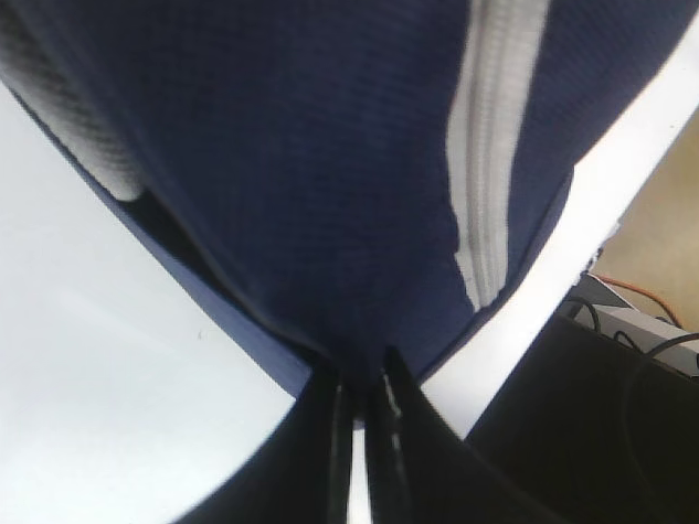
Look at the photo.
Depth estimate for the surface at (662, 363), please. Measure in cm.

Somewhere near 65.6 centimetres.

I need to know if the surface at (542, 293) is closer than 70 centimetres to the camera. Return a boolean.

True

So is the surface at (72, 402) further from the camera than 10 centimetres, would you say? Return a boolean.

True

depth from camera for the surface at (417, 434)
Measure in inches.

Roughly 3.3 inches from the viewpoint.

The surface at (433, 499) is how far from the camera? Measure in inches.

Approximately 2.6 inches.

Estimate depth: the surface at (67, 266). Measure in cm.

Its depth is about 28.6 centimetres.

